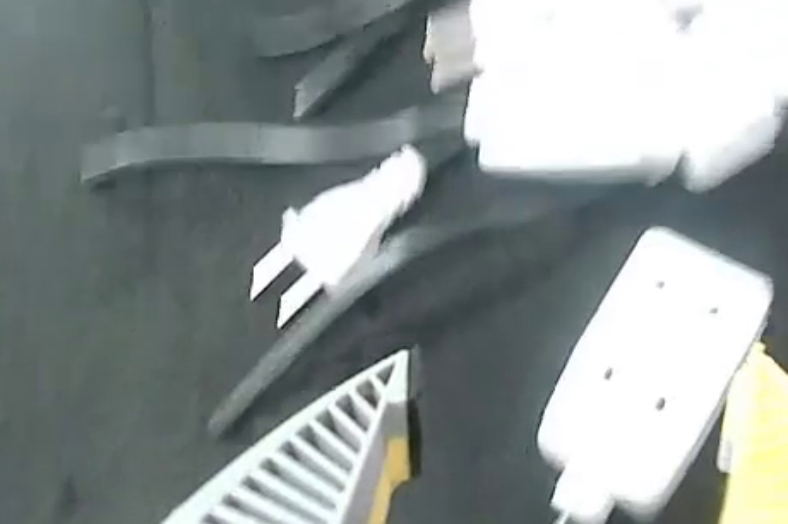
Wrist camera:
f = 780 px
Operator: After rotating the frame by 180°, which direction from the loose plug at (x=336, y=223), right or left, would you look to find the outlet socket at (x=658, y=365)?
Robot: left
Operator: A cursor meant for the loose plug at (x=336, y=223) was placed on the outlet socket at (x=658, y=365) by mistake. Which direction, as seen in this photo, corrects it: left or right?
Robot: left
